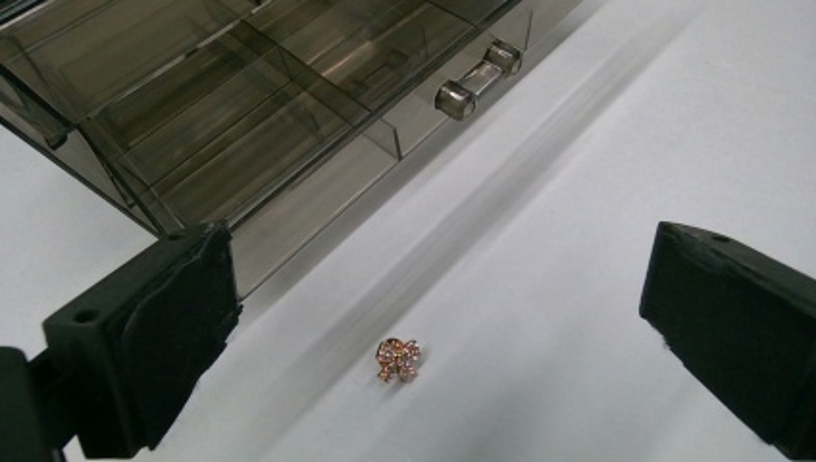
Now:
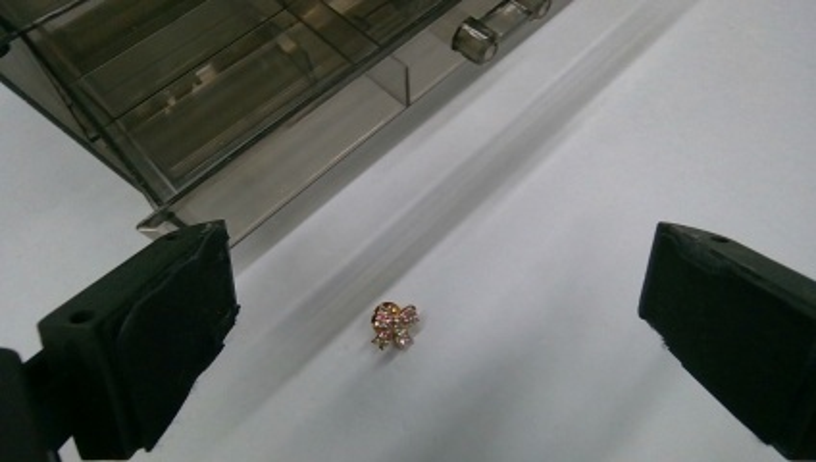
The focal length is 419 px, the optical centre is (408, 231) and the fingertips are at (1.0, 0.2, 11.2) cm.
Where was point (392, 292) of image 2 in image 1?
[396, 329]
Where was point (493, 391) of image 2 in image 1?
[496, 419]
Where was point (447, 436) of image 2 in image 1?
out of view
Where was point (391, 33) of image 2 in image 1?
[381, 98]
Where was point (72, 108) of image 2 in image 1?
[114, 180]
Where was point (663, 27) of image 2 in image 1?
[641, 67]
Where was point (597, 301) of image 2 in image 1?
[591, 328]
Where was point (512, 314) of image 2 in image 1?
[510, 344]
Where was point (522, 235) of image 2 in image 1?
[516, 269]
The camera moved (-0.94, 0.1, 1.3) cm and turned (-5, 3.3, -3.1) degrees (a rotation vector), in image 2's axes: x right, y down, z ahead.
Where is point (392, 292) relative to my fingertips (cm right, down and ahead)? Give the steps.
Match in image 1: (396, 329)
Lens distortion: small
Corrected for the turn = (396, 329) rotated by (5, -3.3, 3.1) degrees = (368, 290)
Shift in x = 368 - 392 = -24 px
Pixels from centre = 368 - 408 = -40 px
Depth = (focal length * move right - pixels from centre * move ahead) / shift = (419 * (-0.94) - (-40) * 1.3) / (-24) = (-393.86 - (-52)) / (-24) = -341.86 / (-24) = 14.2 cm
Right of the camera = (x - centre x) * depth / focal length = (392 - 408) * 14.2 / 419 = -0.5 cm
Down from the camera = (y - centre y) * depth / focal length = (292 - 231) * 14.2 / 419 = 2.1 cm
From the fingertips = (right, down, depth) - fingertips = (-0.5, 2.1, 14.2) - (1.0, 0.2, 11.2) = (-1.5, 1.9, 3.0) cm
Would the fingertips close on that exact spot? no
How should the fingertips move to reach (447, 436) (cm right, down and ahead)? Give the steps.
Match in image 1: out of view, so can't triangulate
Depth ≈ 12.3 cm
Right of the camera = (x - centre x) * depth / focal length = (447 - 408) * 12.3 / 419 = 1.1 cm
Down from the camera = (y - centre y) * depth / focal length = (436 - 231) * 12.3 / 419 = 6.0 cm
From the fingertips = (right, down, depth) - fingertips = (1.1, 6.0, 12.3) - (1.0, 0.2, 11.2) = (0.1, 5.8, 1.1) cm
Would the fingertips close on that exact spot? no
